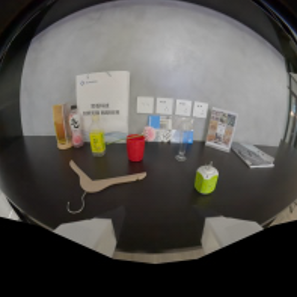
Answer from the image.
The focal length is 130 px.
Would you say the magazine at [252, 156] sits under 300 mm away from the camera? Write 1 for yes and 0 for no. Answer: 0
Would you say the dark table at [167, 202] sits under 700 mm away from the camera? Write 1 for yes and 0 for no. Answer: 1
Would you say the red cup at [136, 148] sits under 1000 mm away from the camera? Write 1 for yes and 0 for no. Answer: 1
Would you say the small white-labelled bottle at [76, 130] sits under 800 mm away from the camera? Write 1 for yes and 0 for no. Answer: 1
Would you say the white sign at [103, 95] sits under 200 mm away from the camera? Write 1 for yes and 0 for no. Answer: 0
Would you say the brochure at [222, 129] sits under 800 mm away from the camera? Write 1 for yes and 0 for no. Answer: 1
